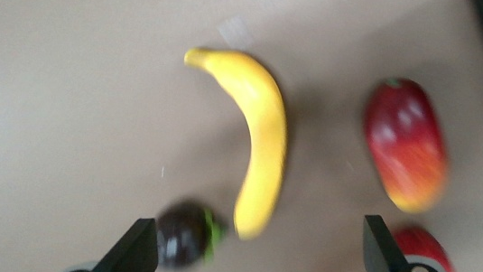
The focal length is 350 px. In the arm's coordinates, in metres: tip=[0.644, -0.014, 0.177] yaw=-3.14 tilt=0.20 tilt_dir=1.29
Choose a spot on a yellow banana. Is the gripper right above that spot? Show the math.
Yellow banana: at (259, 134)
Spot straight below the gripper: (282, 115)
Gap right in the image ≈ -0.020 m
Gap up in the image ≈ -0.017 m
Image right, in the arm's axes = (cos(yaw), sin(yaw)) = (cos(-3.14), sin(-3.14)) = (-1.000, -0.002)
Image up, in the arm's axes = (-sin(yaw), cos(yaw)) = (0.002, -1.000)
Move = gap right × image right + gap up × image up = -0.020 × (-1.000, -0.002) + (-0.017) × (0.002, -1.000) = (0.020, 0.017) m
New position = tip + move = (0.644, -0.014) + (0.020, 0.017) = (0.664, 0.003) m
Length of the move = √(0.020² + 0.017²) = 0.026 m
Lined up (within 0.02 m)? 0.026 ≥ 0.02, so no
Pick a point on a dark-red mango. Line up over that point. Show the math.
Dark-red mango: at (407, 143)
Spot straight below the gripper: (282, 115)
Gap right in the image ≈ 0.104 m
Gap up in the image ≈ -0.015 m
Image right, in the arm's axes = (cos(yaw), sin(yaw)) = (cos(-3.14), sin(-3.14)) = (-1.000, -0.002)
Image up, in the arm's axes = (-sin(yaw), cos(yaw)) = (0.002, -1.000)
Move = gap right × image right + gap up × image up = 0.104 × (-1.000, -0.002) + (-0.015) × (0.002, -1.000) = (-0.104, 0.015) m
New position = tip + move = (0.644, -0.014) + (-0.104, 0.015) = (0.540, 0.001) m
Length of the move = √((-0.104)² + 0.015²) = 0.105 m
Lined up before moving (within 0.02 m)? 0.105 ≥ 0.02, so no
